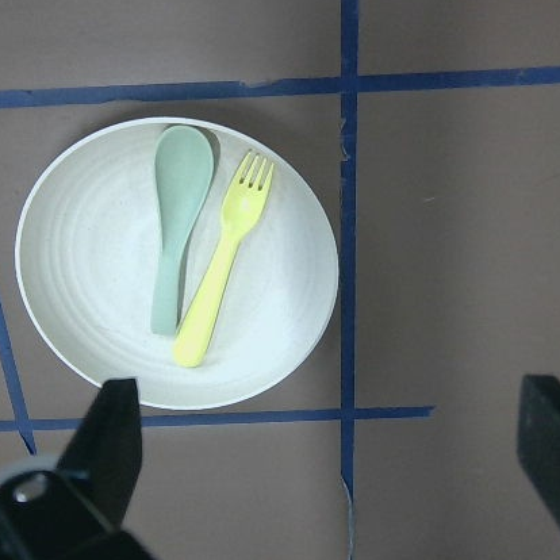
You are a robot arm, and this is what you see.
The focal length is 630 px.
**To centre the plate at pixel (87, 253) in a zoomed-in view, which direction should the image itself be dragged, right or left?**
right

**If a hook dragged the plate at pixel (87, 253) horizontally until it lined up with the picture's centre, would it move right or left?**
right

